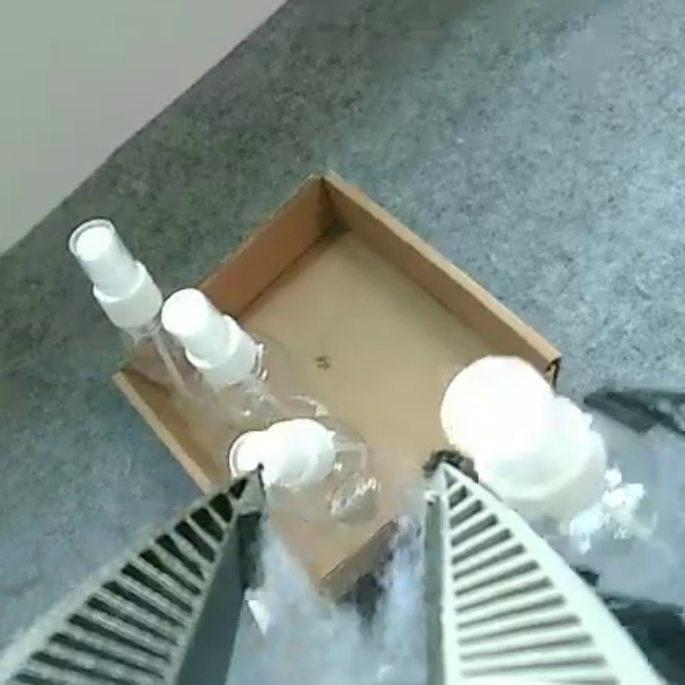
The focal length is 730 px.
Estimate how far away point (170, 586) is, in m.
0.102
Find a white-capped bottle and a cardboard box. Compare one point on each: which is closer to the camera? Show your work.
White-capped bottle: pixel (126, 290), depth ~ 28.0 cm
Cardboard box: pixel (378, 321), depth ~ 38.0 cm
Compare the depths: 28.0 < 38.0
Answer: white-capped bottle
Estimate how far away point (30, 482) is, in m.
0.413
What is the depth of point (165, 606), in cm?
9.9
